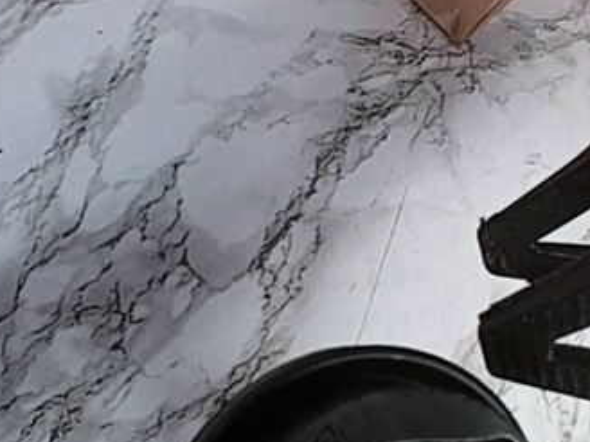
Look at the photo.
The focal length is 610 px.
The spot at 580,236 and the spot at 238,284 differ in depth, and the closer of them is the spot at 238,284.
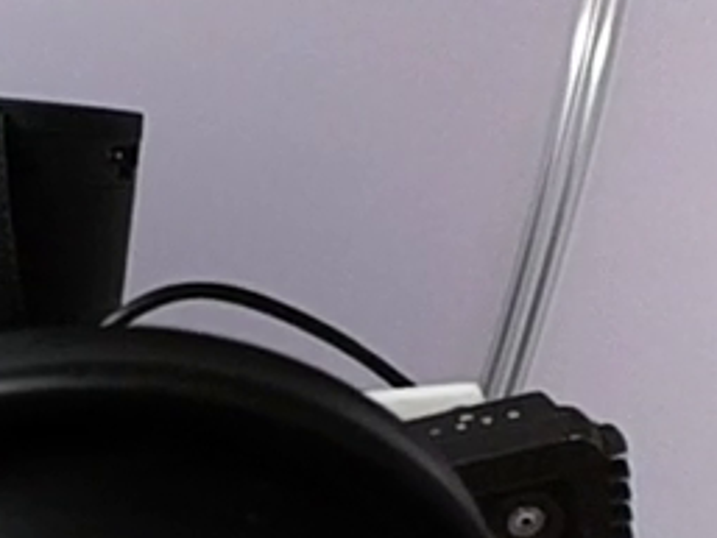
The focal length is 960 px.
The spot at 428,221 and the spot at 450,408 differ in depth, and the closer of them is the spot at 450,408.
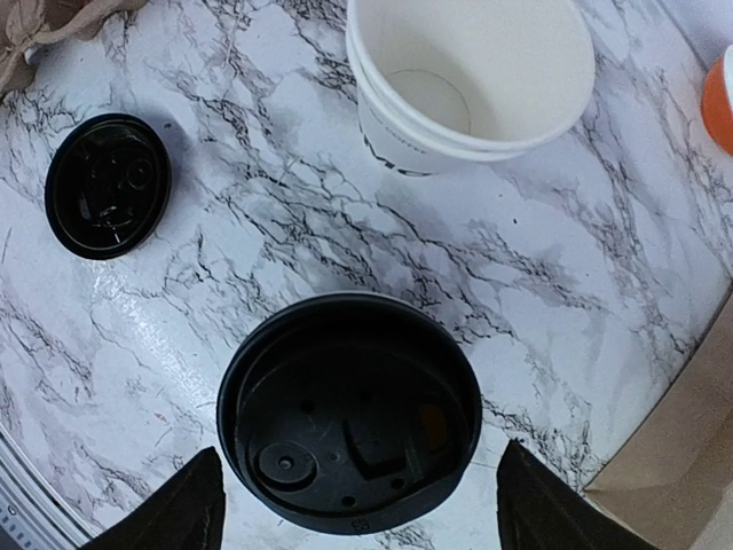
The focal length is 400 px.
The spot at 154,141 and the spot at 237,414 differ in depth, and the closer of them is the spot at 237,414.
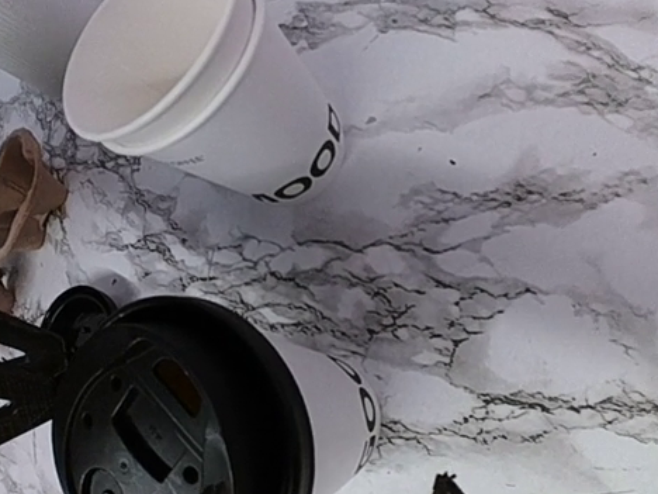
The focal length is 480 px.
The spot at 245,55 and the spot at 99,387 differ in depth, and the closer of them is the spot at 99,387.
